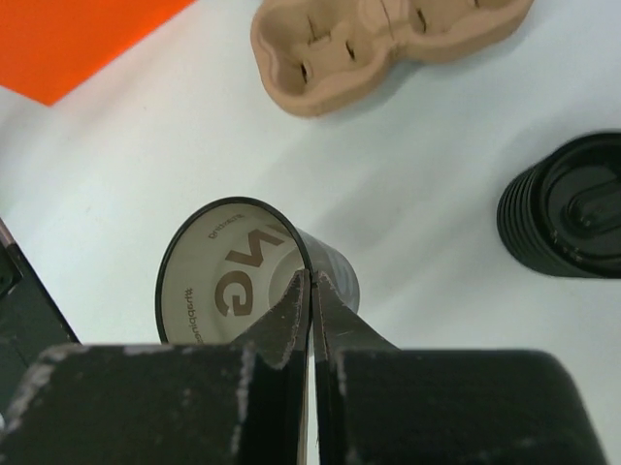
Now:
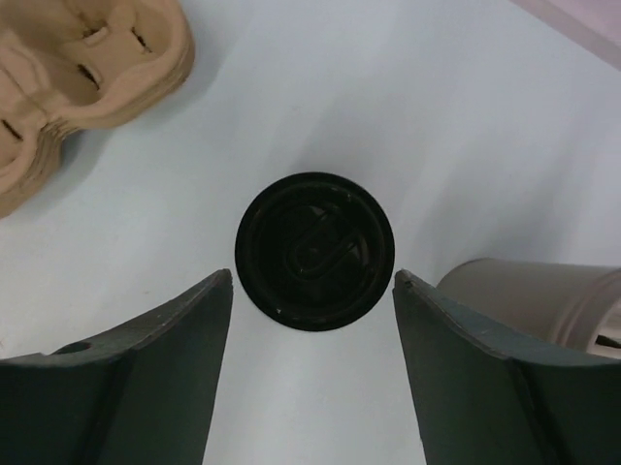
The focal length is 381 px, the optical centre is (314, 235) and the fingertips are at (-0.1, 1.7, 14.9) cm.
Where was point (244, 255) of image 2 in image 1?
[541, 185]
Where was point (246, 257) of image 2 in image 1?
[542, 188]
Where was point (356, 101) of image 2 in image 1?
out of view
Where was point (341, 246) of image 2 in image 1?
out of view
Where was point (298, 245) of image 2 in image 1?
[586, 195]
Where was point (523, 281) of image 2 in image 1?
out of view
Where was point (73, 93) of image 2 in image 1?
[415, 27]
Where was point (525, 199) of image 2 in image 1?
out of view
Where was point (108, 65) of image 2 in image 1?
[437, 12]
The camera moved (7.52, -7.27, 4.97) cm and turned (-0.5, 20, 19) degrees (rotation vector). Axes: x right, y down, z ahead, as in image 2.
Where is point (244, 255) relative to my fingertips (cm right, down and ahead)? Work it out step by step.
Match in image 1: (541, 185)
Lens distortion: small
With the camera's turn undone = (541, 185) rotated by (0.5, -20, -19) degrees = (364, 145)
Disparity in x = 364 - 244 = 120 px
Pixels from centre = 364 - 314 = 50 px
Depth = (focal length * move right - pixels from centre * move ahead) / disparity = (381 * 7.52 - 50 * 4.97) / 120 = (2865.12 - 248.5) / 120 = 2616.62 / 120 = 21.8 cm
Right of the camera = (x - centre x) * depth / focal length = (244 - 314) * 21.8 / 381 = -4.0 cm
Down from the camera = (y - centre y) * depth / focal length = (255 - 235) * 21.8 / 381 = 1.1 cm
From the fingertips = (right, down, depth) - fingertips = (-4.0, 1.1, 21.8) - (-0.1, 1.7, 14.9) = (-3.9, -0.6, 6.9) cm
Is that point where the fingertips would close? no
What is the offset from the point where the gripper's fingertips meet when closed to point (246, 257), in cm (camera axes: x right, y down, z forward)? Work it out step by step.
Match in image 1: (542, 188)
Lens distortion: small
With the camera's turn undone = (542, 188) rotated by (0.5, -20, -19) degrees = (366, 147)
Disparity in x = 366 - 246 = 120 px
Pixels from centre = 366 - 314 = 52 px
Depth = (focal length * move right - pixels from centre * move ahead) / disparity = (381 * 7.52 - 52 * 4.97) / 120 = (2865.12 - 258.44) / 120 = 2606.68 / 120 = 21.7 cm
Right of the camera = (x - centre x) * depth / focal length = (246 - 314) * 21.7 / 381 = -3.9 cm
Down from the camera = (y - centre y) * depth / focal length = (257 - 235) * 21.7 / 381 = 1.3 cm
From the fingertips = (right, down, depth) - fingertips = (-3.9, 1.3, 21.7) - (-0.1, 1.7, 14.9) = (-3.8, -0.4, 6.8) cm
Is that point where the fingertips would close? no
